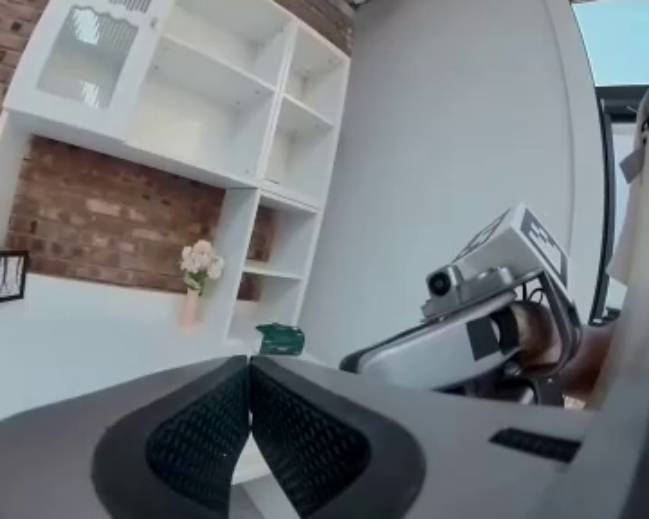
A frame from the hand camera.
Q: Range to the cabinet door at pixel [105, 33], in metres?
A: 0.37
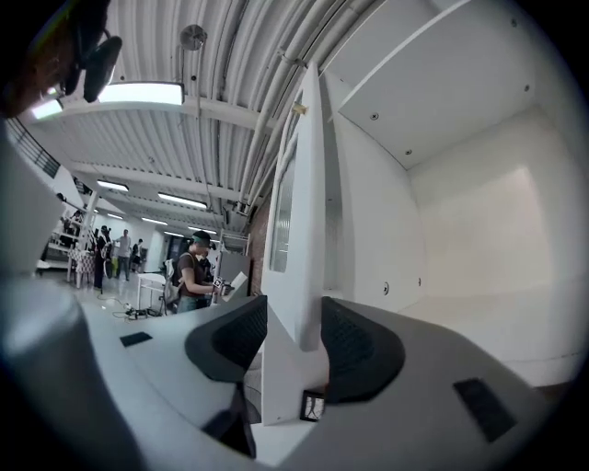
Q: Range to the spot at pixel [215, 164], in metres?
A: 2.09
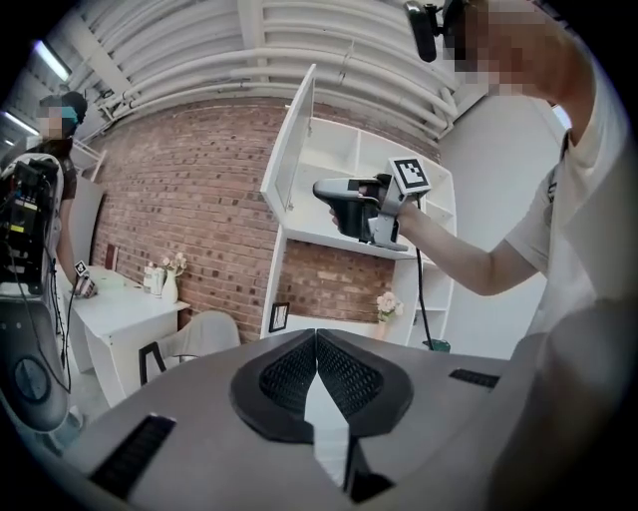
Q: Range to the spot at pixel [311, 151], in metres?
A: 0.87
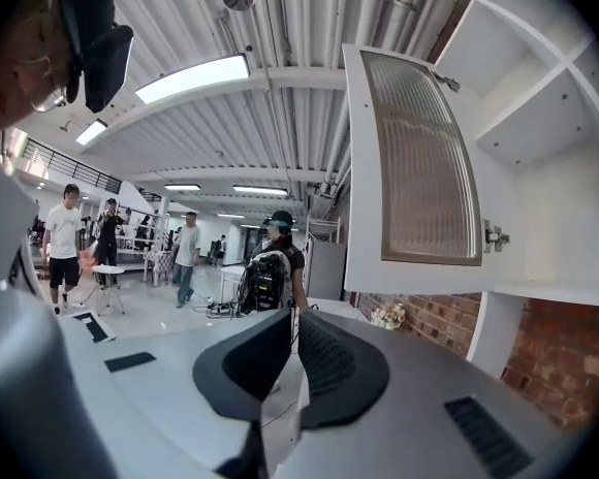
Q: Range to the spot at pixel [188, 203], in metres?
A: 4.15
